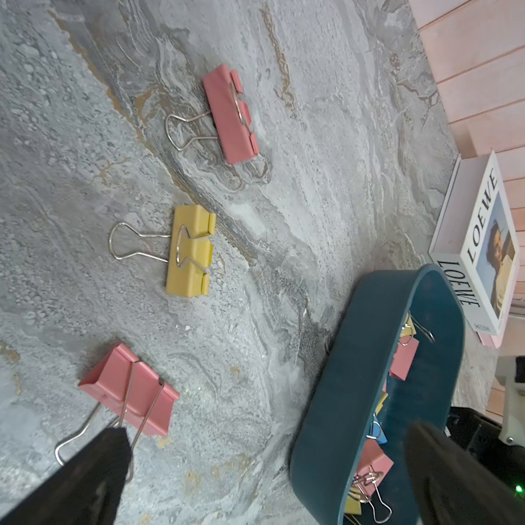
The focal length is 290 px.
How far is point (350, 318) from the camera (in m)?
0.28
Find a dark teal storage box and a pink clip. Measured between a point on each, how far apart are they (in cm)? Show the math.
Dark teal storage box: pixel (389, 292), depth ≈ 25.6 cm
Pink clip: pixel (103, 383), depth ≈ 14.5 cm
Difference across the image ≈ 19.0 cm
Depth difference = 25.6 - 14.5 = 11.1 cm
Straight-line distance = √(difference across the image² + depth difference²) = √(19.0² + 11.1²) = 22.0 cm
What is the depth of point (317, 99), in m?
0.25
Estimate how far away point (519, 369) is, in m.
0.30
